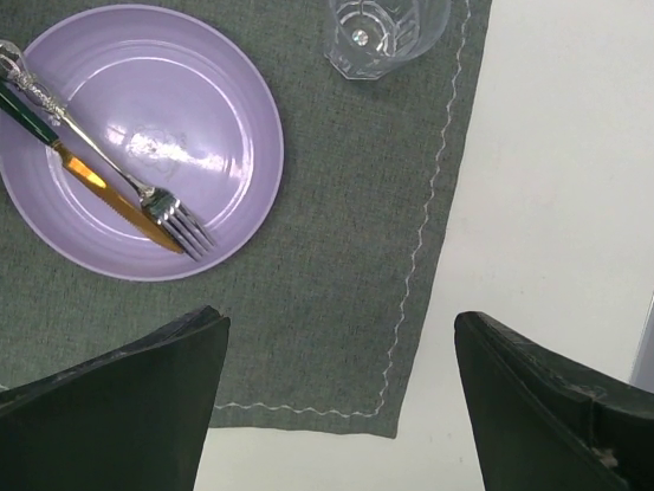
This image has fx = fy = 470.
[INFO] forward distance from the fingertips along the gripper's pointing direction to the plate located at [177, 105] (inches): 9.4
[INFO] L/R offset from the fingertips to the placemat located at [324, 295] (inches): 0.7 left
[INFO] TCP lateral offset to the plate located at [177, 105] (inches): 5.1 left
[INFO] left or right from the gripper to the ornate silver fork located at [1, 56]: left
